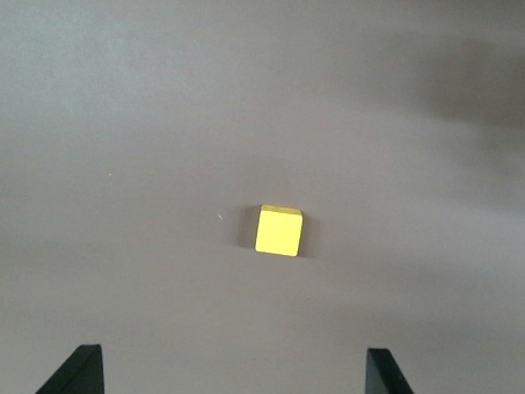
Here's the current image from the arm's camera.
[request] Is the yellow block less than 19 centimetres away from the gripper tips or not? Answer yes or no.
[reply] No
